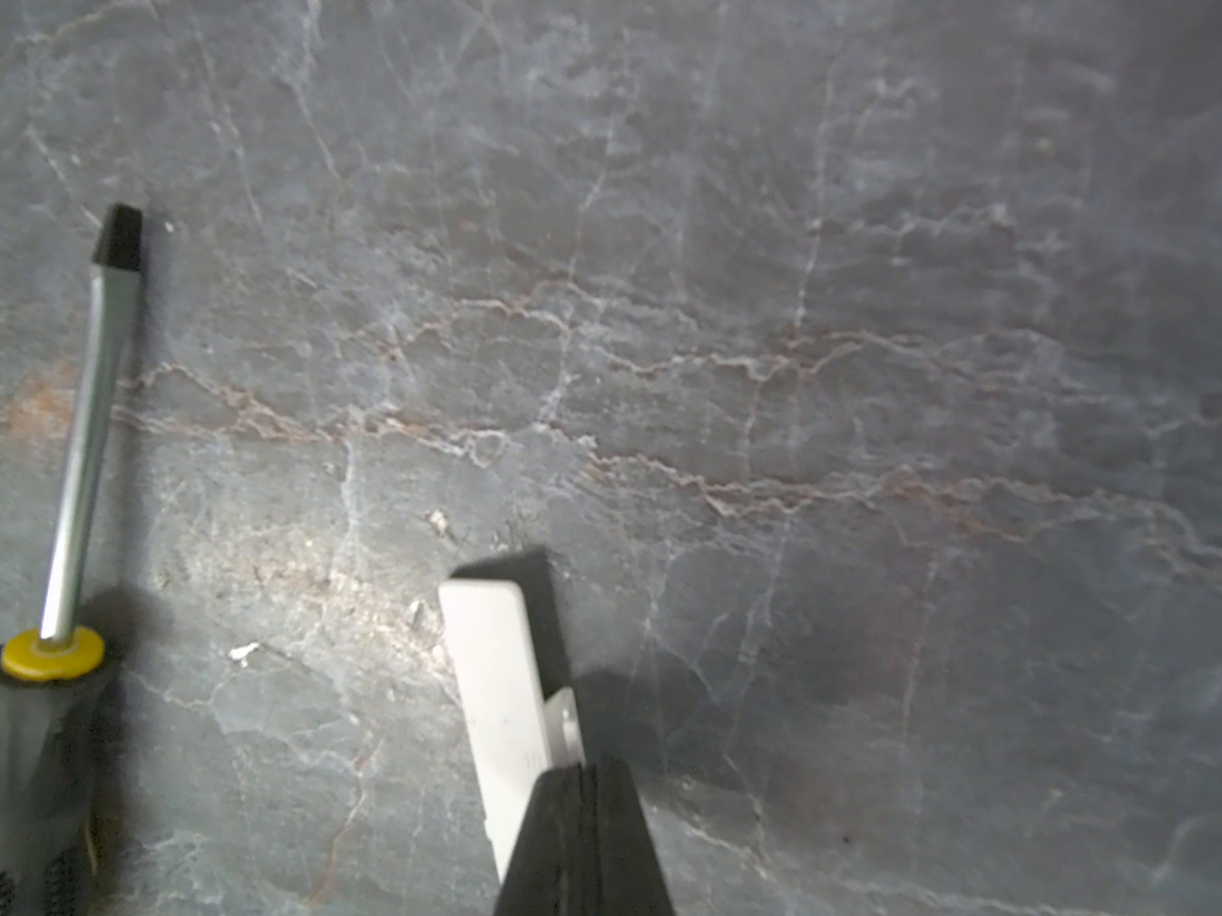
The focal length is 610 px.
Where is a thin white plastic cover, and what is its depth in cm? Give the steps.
Position in the image: (524, 733)
Edge pixels: (468, 731), (575, 708)
Apparent size = √((575 − 468)² + (731 − 708)²) = 109 px
Real size ≈ 1.9 cm
Distance from the camera = focal length × real size / apparent size = 610 × 1.9 / 109 = 10.6 cm
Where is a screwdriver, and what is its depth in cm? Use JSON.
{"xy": [4, 907], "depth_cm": 11.0}
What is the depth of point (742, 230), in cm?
8.5
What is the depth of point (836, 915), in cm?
10.3
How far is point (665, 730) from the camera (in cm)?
10.2
